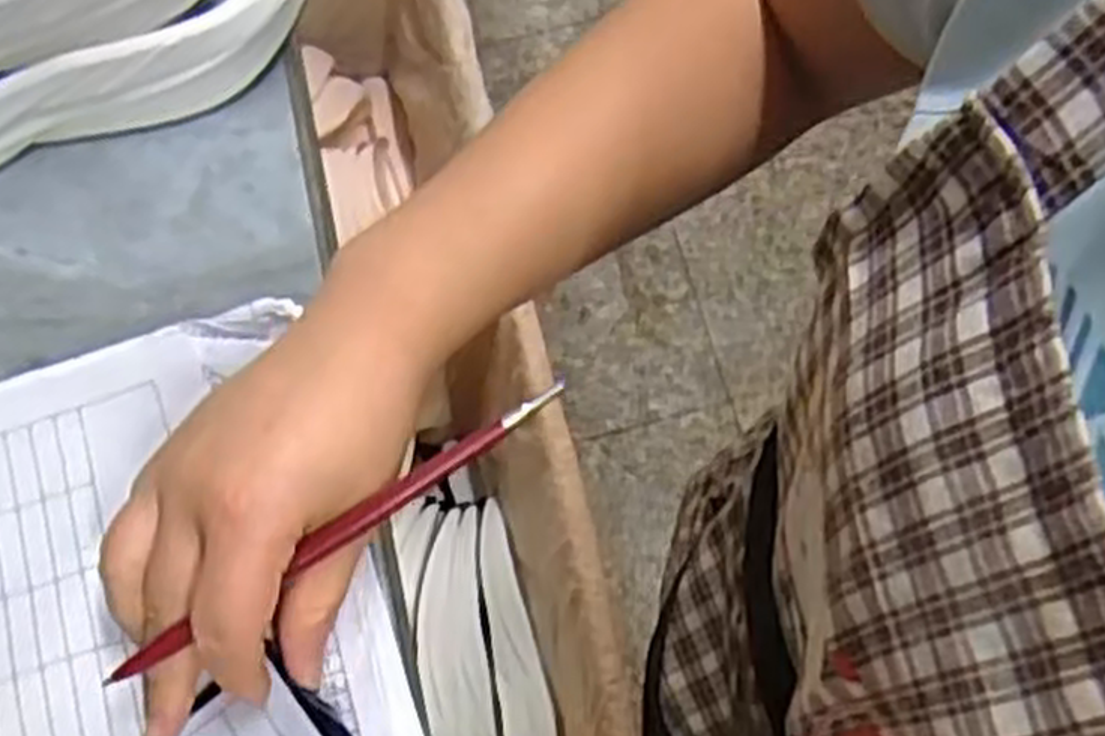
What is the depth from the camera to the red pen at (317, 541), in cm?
36.3
